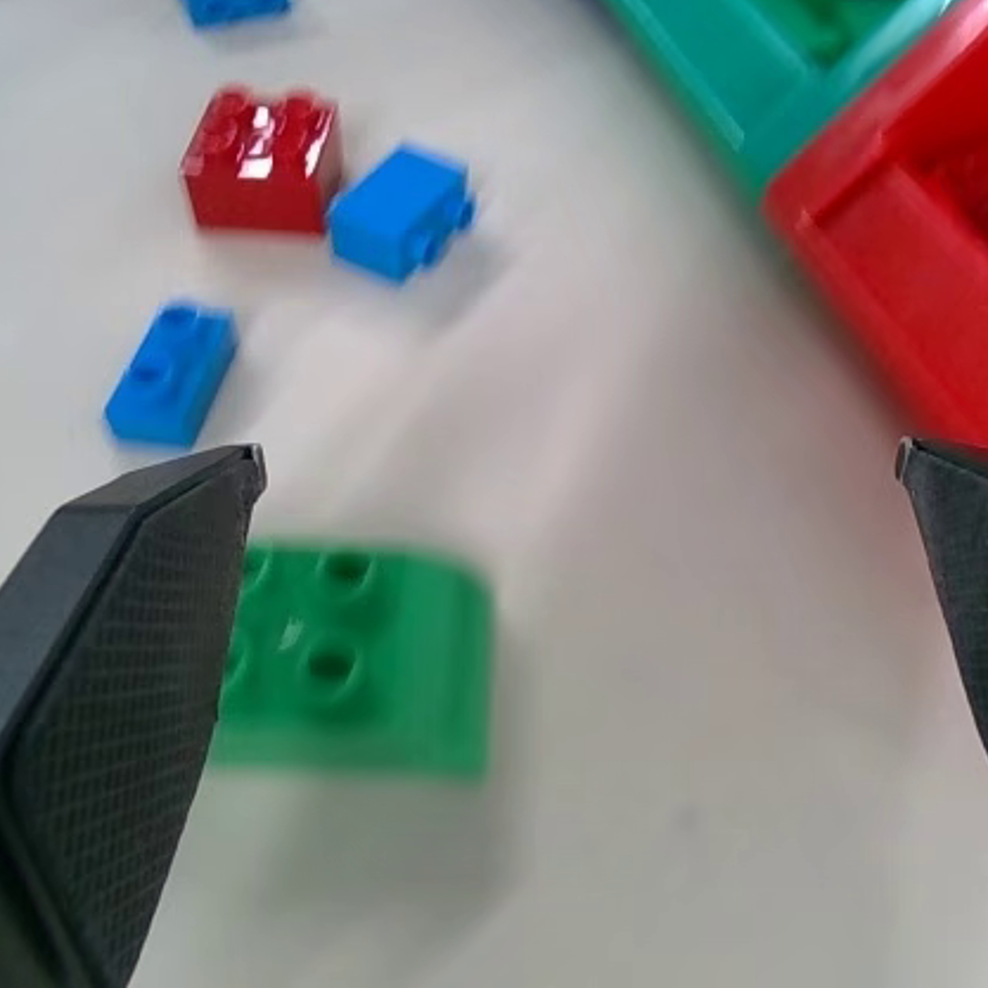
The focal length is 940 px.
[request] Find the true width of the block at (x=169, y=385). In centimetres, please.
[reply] 1.7 centimeters
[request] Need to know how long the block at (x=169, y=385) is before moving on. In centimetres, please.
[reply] 2.9 centimeters
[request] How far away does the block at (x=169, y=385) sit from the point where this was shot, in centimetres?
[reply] 17.7 centimeters
